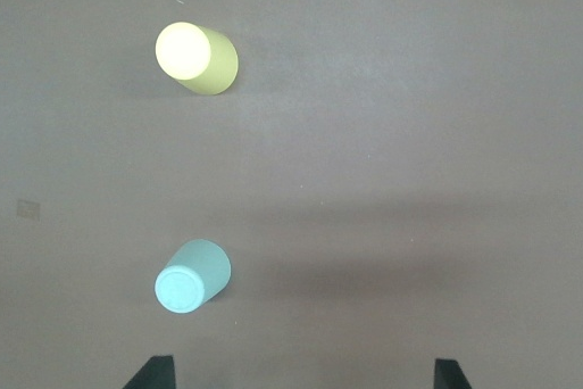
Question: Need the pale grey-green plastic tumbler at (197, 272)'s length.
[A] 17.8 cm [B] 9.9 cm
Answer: B

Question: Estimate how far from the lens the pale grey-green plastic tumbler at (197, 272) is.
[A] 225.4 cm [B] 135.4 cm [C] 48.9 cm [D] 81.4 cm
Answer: C

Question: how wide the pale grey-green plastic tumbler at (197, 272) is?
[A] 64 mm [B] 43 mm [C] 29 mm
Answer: A

